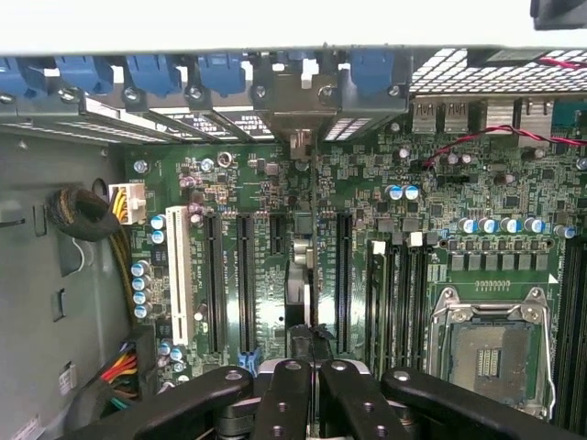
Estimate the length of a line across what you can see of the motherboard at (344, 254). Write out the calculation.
Physical size ≈ 27.6 cm
Endpoints: (130, 235), (564, 274)
Size in pixels = sqrt((564 - 130)^2 + (274 - 235)^2) = 436 px
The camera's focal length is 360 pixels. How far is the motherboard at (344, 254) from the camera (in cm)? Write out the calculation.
Distance = focal length * physical size / size in pixels = 360 * 27.6 / 436 = 22.8 cm
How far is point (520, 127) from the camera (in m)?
0.186
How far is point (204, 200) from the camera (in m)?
0.226
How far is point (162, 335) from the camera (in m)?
0.234
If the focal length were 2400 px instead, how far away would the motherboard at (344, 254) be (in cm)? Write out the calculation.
Distance = focal length * physical size / size in pixels = 2400 * 27.6 / 436 = 151.9 cm
